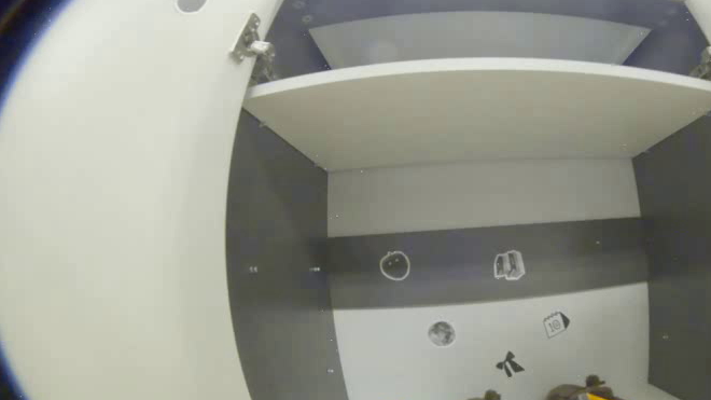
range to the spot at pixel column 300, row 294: 40.8 centimeters
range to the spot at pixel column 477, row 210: 47.3 centimeters
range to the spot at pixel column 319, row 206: 50.7 centimeters
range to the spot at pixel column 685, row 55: 24.2 centimeters
